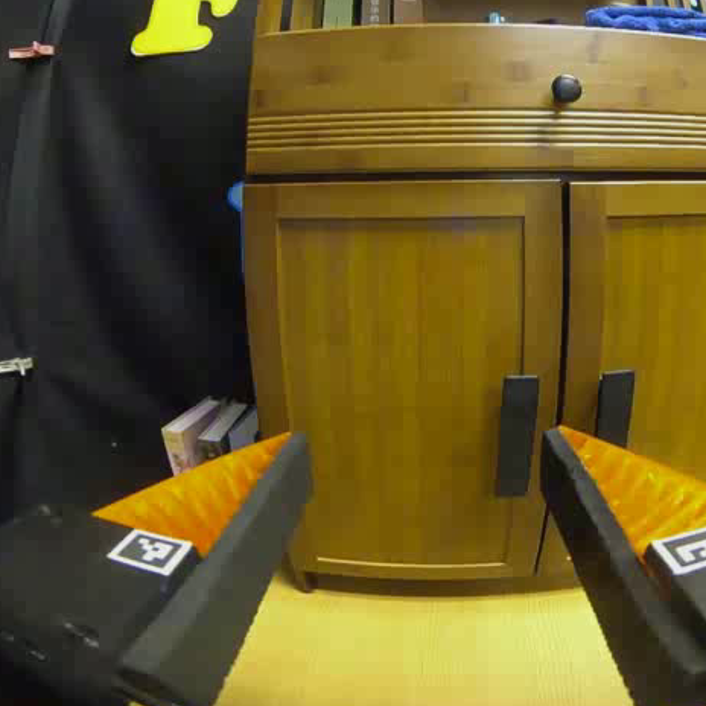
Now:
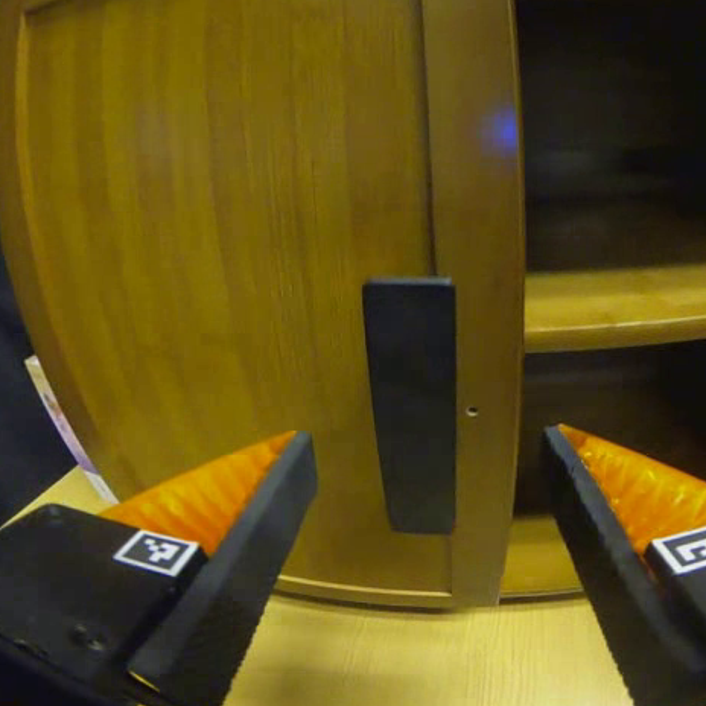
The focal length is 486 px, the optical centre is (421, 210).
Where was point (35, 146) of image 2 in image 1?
[295, 296]
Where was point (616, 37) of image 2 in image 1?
hidden
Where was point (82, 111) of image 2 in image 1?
[336, 283]
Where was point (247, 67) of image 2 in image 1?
[439, 275]
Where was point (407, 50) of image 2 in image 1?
[512, 273]
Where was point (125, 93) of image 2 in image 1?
[368, 278]
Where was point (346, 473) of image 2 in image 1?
[458, 468]
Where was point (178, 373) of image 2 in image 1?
[374, 418]
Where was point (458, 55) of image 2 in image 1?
[533, 276]
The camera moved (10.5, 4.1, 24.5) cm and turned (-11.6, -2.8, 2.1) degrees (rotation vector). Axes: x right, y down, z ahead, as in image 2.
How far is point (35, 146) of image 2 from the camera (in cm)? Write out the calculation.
Same point in image 1: (295, 296)
Lens distortion: too large to triangulate
Depth by eye ≈ 18.8 cm
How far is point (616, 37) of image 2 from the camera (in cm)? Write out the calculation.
Same point in image 1: hidden, so can't triangulate
Depth by eye ≈ 47.9 cm
